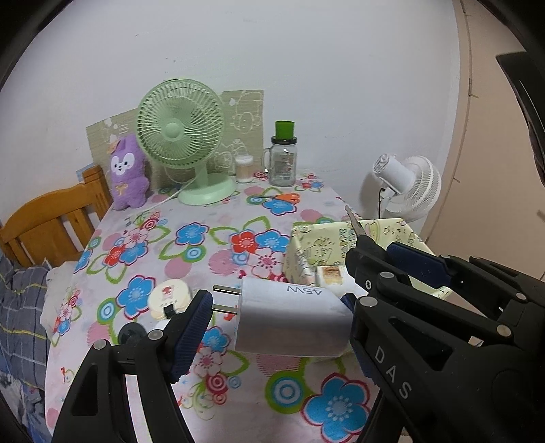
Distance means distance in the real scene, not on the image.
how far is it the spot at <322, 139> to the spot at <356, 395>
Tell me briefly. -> It comes to 0.730 meters.
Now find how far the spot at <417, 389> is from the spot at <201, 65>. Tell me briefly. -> roughly 0.701 meters
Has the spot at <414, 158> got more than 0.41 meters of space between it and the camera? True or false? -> true
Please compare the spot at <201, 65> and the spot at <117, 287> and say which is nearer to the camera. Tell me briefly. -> That would be the spot at <117, 287>.
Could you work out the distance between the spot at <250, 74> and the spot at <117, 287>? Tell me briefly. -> It's about 0.641 meters.
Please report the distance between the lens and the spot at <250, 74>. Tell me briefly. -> Depth: 0.478 meters.
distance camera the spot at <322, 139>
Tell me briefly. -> Around 0.673 meters.
